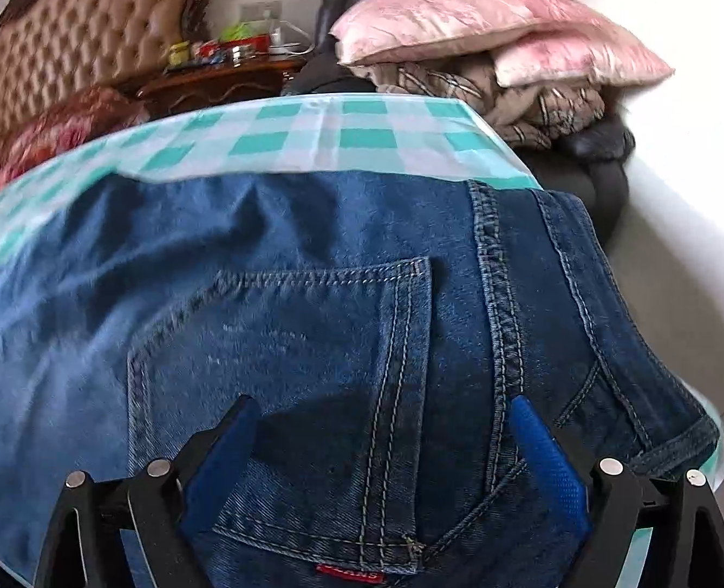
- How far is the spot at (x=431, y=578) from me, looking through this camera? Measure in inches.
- 2.9 inches
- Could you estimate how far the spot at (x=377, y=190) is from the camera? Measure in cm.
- 18.0 centimetres
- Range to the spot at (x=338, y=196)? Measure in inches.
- 7.4 inches
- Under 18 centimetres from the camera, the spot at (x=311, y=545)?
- yes
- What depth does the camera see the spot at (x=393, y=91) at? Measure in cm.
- 55.5 centimetres
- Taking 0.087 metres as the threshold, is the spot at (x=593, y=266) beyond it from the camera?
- yes
